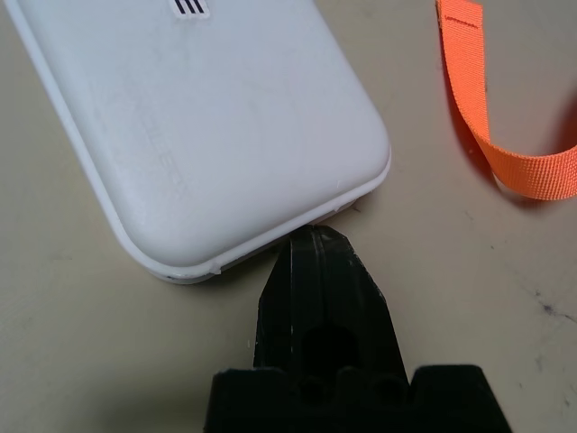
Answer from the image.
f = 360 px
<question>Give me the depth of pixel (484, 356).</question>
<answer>0.138 m</answer>
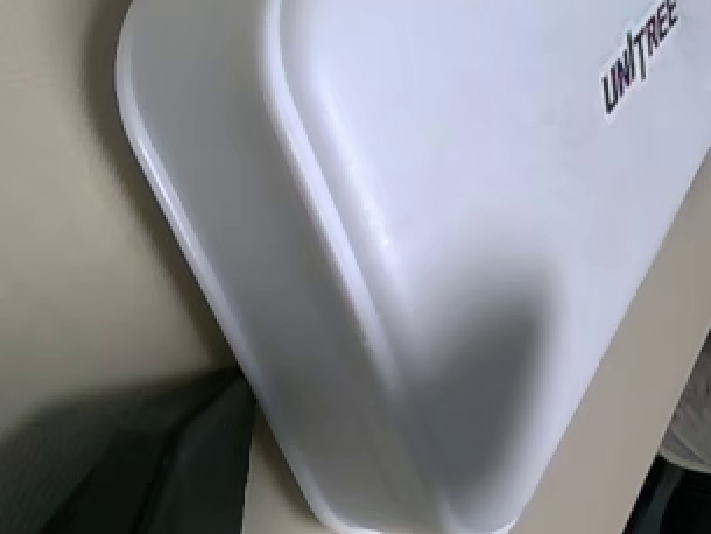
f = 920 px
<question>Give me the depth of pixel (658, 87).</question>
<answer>0.189 m</answer>
